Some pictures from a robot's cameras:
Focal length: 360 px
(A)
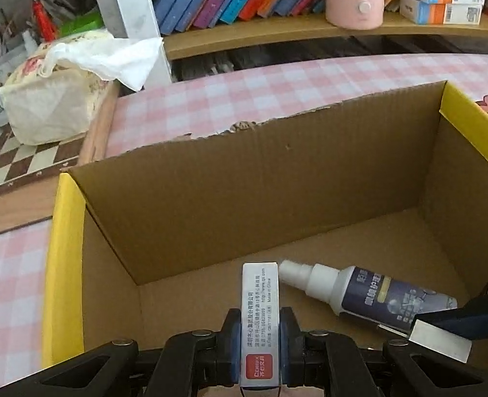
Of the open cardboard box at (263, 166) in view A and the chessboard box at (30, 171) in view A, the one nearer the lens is the open cardboard box.
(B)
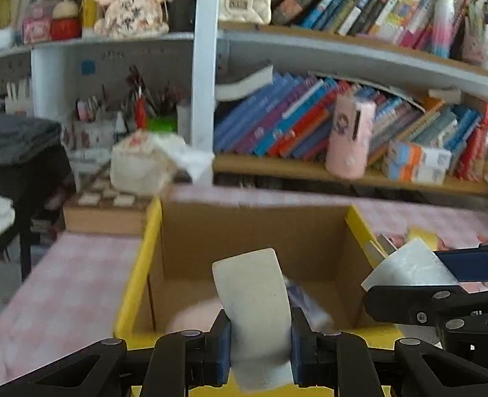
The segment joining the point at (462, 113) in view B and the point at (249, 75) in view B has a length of 535 mm.
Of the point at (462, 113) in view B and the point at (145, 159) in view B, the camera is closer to the point at (145, 159) in view B.
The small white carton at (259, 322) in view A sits 129 mm from the camera.
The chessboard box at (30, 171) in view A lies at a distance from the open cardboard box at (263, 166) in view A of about 241 mm.
